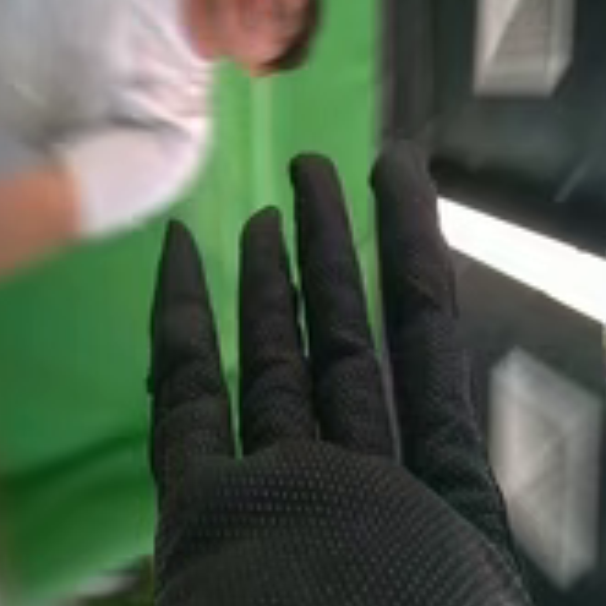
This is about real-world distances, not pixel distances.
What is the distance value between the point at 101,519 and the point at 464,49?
1994 millimetres

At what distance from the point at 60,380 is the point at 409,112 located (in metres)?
2.112

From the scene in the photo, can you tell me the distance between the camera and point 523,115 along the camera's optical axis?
6.121 ft

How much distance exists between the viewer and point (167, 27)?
733 millimetres

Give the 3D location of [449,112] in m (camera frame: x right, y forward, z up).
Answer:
(0.819, 2.256, 0.598)

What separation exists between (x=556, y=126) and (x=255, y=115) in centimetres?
130.3

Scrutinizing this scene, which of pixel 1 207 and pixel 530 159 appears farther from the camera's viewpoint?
pixel 530 159

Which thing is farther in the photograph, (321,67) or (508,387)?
(508,387)

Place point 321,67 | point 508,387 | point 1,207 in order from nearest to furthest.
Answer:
point 1,207, point 321,67, point 508,387

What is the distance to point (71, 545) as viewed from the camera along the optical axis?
104.4 cm

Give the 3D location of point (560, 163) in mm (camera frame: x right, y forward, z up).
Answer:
(1117, 1748, 341)

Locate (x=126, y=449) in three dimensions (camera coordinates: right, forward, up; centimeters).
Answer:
(-45.3, 109.1, -21.2)

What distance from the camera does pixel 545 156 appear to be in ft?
5.916

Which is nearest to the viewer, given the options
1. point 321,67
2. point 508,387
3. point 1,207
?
point 1,207

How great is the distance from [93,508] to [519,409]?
1.842 metres

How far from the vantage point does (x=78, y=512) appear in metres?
1.049

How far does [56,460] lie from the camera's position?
3.390ft

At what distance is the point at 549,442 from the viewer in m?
1.895

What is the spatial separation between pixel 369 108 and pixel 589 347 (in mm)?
1100

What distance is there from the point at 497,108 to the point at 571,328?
0.669 meters

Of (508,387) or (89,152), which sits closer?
(89,152)

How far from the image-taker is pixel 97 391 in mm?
1060

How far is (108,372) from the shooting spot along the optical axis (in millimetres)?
1071
